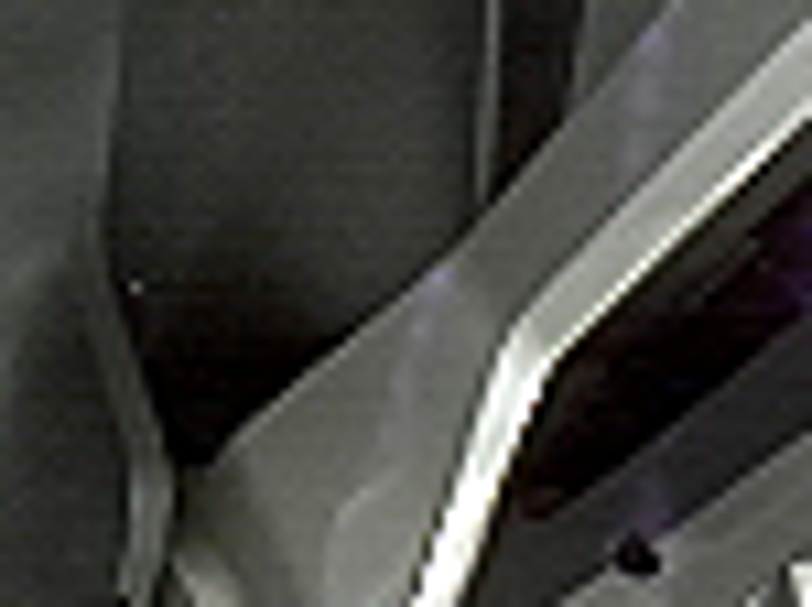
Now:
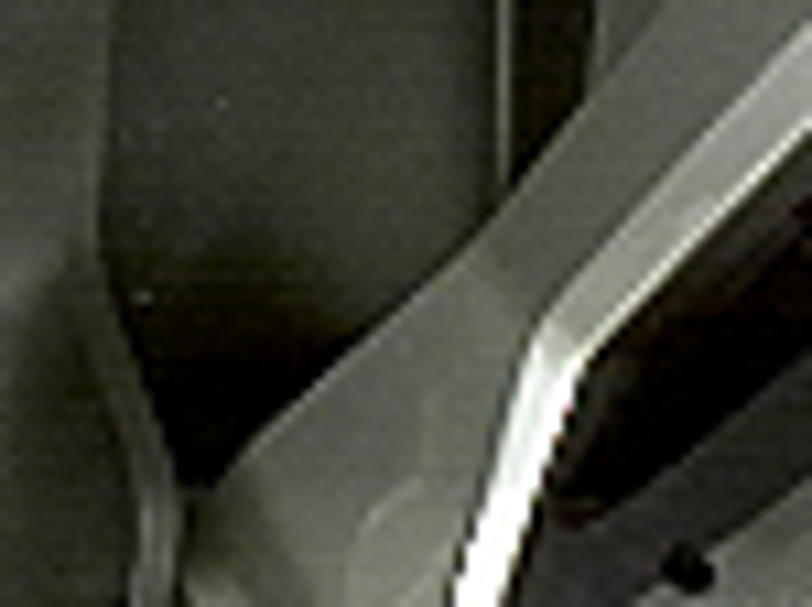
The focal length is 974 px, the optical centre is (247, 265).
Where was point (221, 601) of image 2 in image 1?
[209, 579]
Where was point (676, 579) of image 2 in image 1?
[626, 568]
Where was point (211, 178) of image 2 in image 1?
[207, 178]
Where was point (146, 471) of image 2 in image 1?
[138, 452]
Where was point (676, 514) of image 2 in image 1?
[628, 506]
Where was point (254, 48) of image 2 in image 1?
[253, 55]
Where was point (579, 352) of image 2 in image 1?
[547, 354]
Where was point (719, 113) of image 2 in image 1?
[684, 140]
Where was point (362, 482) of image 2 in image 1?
[342, 469]
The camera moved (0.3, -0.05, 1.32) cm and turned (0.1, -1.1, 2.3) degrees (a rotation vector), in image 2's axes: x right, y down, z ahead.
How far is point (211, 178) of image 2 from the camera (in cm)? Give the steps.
Same point in image 1: (207, 178)
Lens distortion: small
Corrected for the turn = (207, 178) rotated by (-0.1, 1.1, -2.3) degrees = (222, 181)
Disparity in x = 222 - 211 = 11 px
Pixels from centre = 222 - 247 = -25 px
Depth = (focal length · move right - pixels from centre · move ahead) / disparity = (974 · 0.3 - (-25) · 1.32) / 11 = (292.2 - (-33)) / 11 = 325.2 / 11 = 29.6 cm
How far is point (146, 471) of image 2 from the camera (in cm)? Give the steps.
Same point in image 1: (138, 452)
Lens distortion: small
Corrected for the turn = (138, 452) rotated by (-0.1, 1.1, -2.3) degrees = (164, 457)
Disparity in x = 164 - 146 = 18 px
Pixels from centre = 164 - 247 = -83 px
Depth = (focal length · move right - pixels from centre · move ahead) / disparity = (974 · 0.3 - (-83) · 1.32) / 18 = (292.2 - (-109.56)) / 18 = 401.76 / 18 = 22.3 cm
